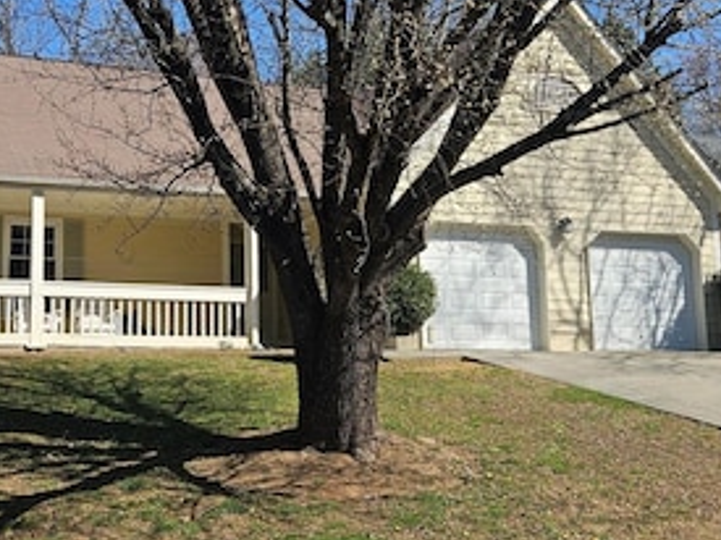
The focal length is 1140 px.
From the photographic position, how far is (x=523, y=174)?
20.5 metres

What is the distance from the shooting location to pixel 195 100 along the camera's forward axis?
1004 cm

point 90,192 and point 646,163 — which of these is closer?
point 90,192

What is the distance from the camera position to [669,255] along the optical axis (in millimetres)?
21761

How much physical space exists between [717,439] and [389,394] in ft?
12.3

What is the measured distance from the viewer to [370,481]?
31.9 feet

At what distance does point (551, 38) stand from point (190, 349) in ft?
26.1

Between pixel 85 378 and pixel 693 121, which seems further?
pixel 85 378

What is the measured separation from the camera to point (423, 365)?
16559 mm

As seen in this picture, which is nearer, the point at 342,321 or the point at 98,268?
the point at 342,321

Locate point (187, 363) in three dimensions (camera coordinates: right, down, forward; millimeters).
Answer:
(-2390, 1278, 15655)

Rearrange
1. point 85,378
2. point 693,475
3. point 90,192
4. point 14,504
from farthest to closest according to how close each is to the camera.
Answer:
point 90,192 → point 85,378 → point 693,475 → point 14,504

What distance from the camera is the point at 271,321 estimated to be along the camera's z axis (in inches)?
799

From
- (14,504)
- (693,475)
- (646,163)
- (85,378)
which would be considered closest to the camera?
(14,504)

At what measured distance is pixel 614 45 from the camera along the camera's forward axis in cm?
1035

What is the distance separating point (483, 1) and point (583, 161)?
12663mm

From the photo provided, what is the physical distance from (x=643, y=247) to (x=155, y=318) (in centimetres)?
918

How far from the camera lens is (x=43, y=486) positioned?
916 centimetres

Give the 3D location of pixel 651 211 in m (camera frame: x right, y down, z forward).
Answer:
(5.38, -1.11, 21.36)

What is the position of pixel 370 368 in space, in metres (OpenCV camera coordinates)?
(0.09, 0.87, 10.13)

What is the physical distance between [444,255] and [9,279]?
7.36m

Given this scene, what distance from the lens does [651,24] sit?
892 centimetres

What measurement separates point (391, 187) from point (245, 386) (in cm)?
535
